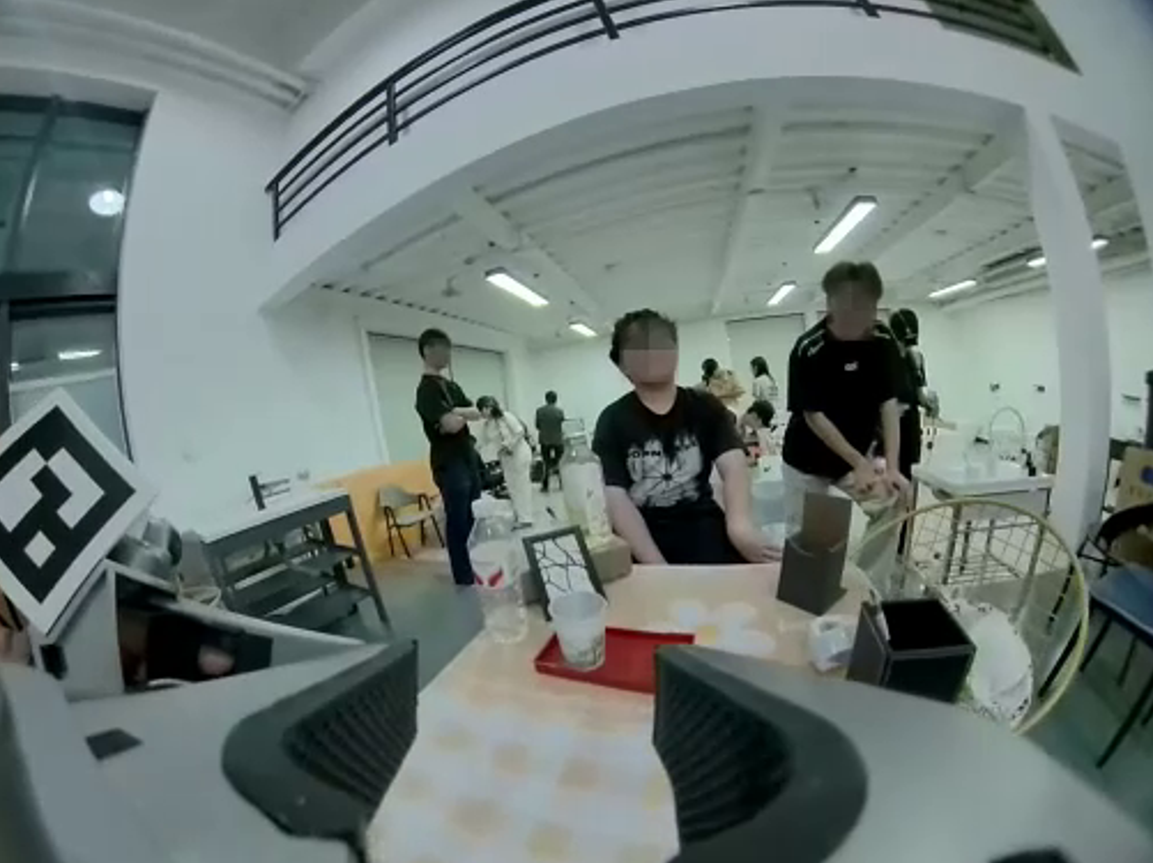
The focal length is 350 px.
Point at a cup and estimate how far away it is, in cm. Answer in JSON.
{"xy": [590, 608], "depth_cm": 43.1}
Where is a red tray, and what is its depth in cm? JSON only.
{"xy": [627, 666], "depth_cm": 39.5}
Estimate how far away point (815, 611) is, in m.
0.393
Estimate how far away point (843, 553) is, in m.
0.388
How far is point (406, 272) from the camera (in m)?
2.964
